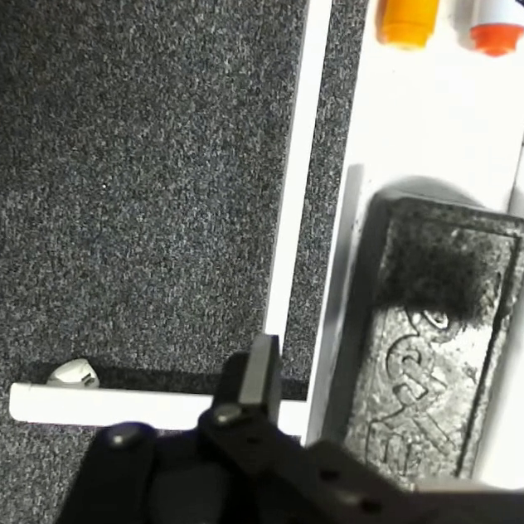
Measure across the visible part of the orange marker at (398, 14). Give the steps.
True size ≈ 1.8 cm
Edge pixels: (379, 12), (435, 20)
Size in the image = sqrt((435 - 379)^2 + (20 - 12)^2) = 57 px
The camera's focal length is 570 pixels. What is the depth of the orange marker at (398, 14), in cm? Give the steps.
Depth = focal length * true size / size in the image = 570 * 1.8 / 57 = 18.0 cm
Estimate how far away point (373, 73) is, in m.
0.185
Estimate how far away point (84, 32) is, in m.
0.857
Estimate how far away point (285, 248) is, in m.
0.828
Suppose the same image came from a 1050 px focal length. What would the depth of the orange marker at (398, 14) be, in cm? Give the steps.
Depth = focal length * true size / size in the image = 1050 * 1.8 / 57 = 33.2 cm
